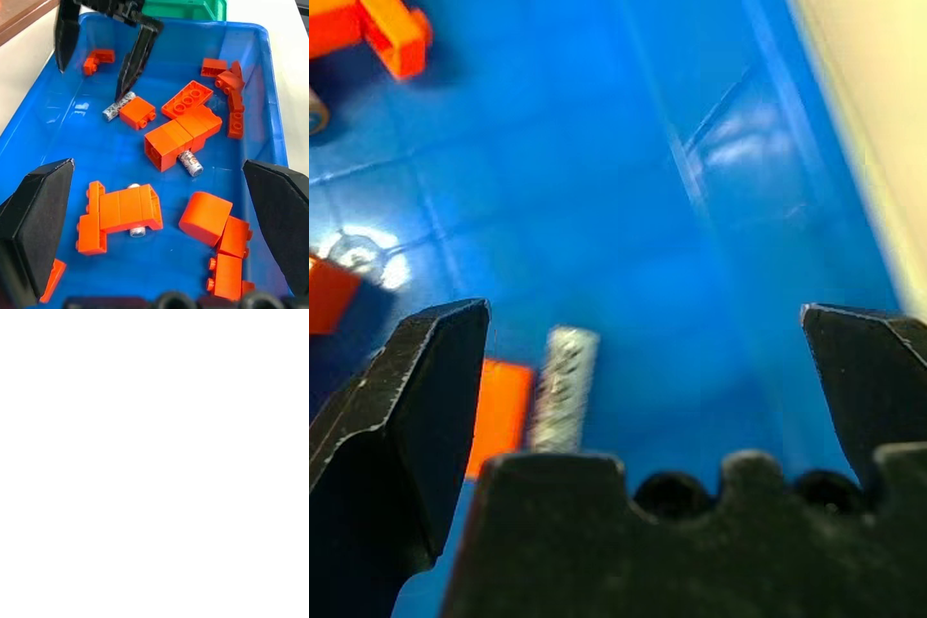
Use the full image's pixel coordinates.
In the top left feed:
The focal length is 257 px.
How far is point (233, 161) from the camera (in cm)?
24.6
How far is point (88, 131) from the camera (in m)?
0.275
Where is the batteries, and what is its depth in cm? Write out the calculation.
Location: (190, 162)
Edge pixels: (183, 152), (199, 174)
Apparent size = sqrt((199 - 183)**2 + (174 - 152)**2) = 27 px
Physical size ~ 2.5 cm
Depth = focal length * physical size / apparent size = 257 * 2.5 / 27 = 23.8 cm
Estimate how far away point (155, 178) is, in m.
0.239
